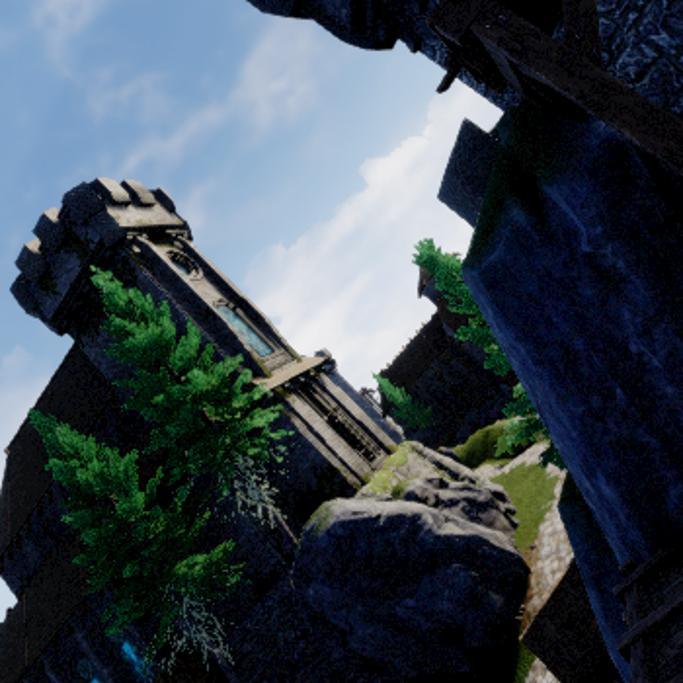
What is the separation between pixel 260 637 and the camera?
86.9ft

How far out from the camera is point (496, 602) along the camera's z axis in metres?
22.3

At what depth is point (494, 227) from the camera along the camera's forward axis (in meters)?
8.14

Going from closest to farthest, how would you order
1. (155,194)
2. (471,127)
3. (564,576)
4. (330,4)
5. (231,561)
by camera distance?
(330,4) < (471,127) < (564,576) < (231,561) < (155,194)

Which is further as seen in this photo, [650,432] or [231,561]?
[231,561]

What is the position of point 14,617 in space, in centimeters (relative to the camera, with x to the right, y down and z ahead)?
(-1759, 1444, 3440)

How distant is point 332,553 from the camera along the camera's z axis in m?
22.1

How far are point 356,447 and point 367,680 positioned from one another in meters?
10.0

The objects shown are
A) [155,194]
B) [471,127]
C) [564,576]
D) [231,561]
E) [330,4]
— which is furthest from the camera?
[155,194]

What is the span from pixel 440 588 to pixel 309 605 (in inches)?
180

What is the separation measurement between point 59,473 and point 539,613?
17166 mm

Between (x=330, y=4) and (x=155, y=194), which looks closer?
(x=330, y=4)

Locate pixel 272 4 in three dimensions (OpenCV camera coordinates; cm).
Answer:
(-140, -680, 1164)

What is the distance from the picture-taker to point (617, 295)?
6795 millimetres

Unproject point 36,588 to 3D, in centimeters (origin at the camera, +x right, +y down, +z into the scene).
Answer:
(-1605, 1258, 3347)

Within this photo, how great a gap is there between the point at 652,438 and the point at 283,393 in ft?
75.7

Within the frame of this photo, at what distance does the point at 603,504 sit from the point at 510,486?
25746mm

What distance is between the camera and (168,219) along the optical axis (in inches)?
1354

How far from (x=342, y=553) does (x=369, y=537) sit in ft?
3.41

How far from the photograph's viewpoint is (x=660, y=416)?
679 centimetres

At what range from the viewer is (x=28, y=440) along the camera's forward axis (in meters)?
37.5

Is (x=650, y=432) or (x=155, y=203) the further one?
(x=155, y=203)

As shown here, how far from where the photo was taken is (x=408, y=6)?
10335 millimetres
